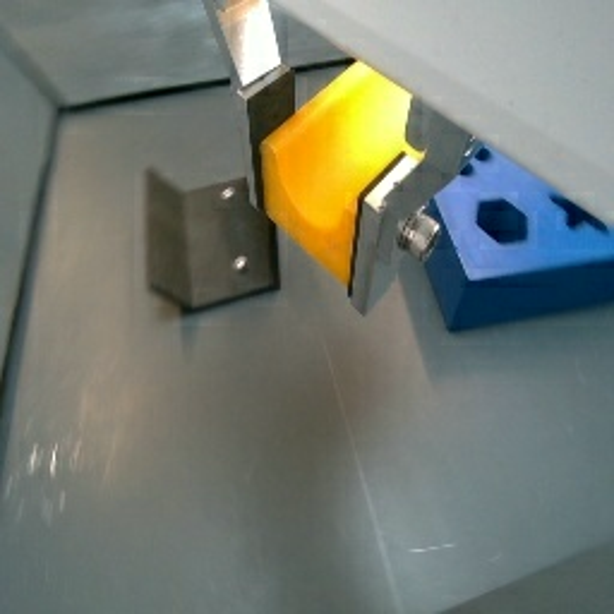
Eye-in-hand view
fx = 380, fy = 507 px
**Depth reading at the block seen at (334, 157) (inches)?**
6 inches

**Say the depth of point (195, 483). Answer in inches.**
10 inches

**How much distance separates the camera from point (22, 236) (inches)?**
14 inches

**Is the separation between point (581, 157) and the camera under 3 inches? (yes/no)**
Yes

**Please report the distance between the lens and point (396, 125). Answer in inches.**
6 inches

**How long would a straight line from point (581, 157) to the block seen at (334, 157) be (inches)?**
4 inches

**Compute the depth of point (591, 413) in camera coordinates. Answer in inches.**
11 inches

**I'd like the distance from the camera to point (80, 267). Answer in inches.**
14 inches

